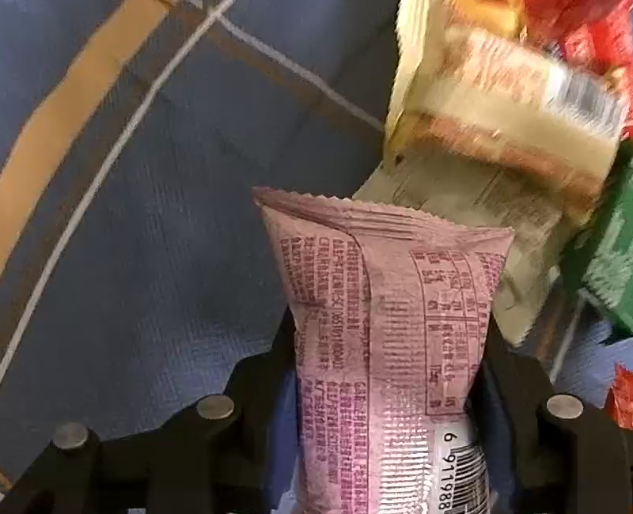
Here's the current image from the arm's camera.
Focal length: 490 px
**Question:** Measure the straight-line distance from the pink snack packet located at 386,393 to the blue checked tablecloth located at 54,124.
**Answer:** roughly 17cm

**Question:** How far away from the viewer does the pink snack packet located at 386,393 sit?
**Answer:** roughly 9cm

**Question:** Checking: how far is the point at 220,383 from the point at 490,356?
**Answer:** roughly 11cm

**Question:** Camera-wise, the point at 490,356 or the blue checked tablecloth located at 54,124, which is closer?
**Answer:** the point at 490,356

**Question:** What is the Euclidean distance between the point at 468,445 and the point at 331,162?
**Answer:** roughly 12cm

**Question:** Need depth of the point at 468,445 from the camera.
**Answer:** roughly 9cm

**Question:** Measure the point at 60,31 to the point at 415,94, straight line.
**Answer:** roughly 16cm

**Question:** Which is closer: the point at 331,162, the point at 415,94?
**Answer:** the point at 415,94

